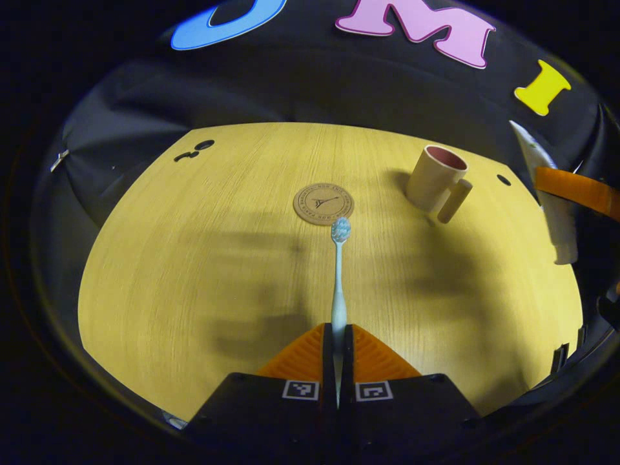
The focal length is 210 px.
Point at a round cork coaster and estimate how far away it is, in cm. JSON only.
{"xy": [322, 202], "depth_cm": 30.7}
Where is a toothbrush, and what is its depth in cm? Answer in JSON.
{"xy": [339, 233], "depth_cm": 17.3}
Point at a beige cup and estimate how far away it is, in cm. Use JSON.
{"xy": [436, 186], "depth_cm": 28.1}
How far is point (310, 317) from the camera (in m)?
0.204
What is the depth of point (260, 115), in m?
0.431
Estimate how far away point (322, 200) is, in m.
0.310
